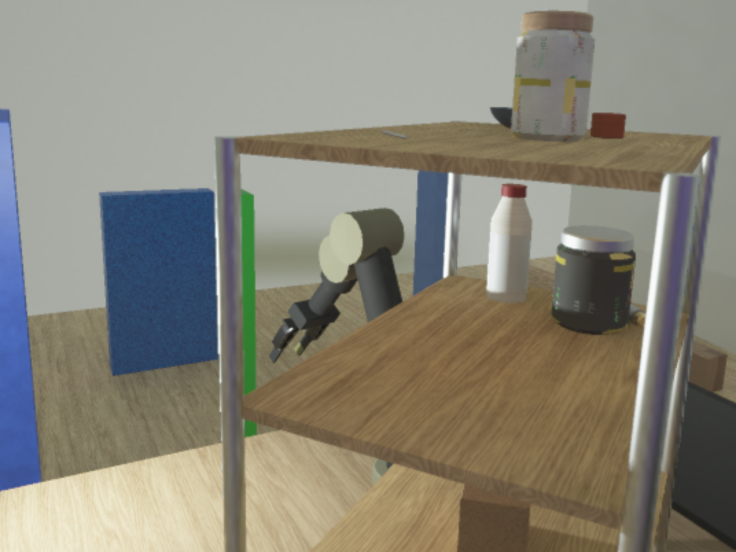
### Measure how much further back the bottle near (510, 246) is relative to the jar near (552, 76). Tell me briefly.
25 cm, approximately.

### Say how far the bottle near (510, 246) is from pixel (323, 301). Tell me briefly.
About 59 cm, straight-line.

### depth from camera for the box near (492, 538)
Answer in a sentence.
That's 64 cm.

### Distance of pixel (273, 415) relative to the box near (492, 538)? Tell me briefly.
Roughly 26 cm.

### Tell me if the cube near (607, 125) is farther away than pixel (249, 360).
no

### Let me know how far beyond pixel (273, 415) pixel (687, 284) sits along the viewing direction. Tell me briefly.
Around 25 cm deeper.

